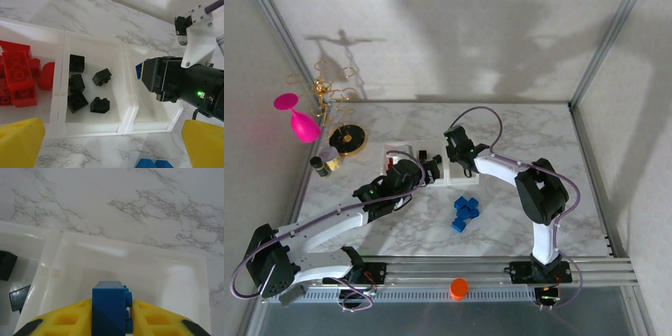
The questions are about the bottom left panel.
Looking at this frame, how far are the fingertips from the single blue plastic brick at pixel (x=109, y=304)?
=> I estimate 0.016 metres.
